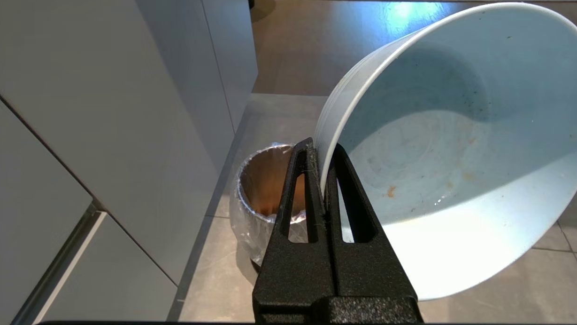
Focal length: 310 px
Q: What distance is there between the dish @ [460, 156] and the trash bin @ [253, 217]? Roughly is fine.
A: 405 millimetres
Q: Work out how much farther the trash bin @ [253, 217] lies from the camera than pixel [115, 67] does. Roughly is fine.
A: 132 millimetres
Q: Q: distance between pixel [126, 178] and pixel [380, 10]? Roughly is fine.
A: 1700 millimetres
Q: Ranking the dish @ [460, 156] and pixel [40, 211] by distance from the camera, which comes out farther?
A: Pixel [40, 211]
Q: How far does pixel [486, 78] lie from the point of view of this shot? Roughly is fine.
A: 170 millimetres
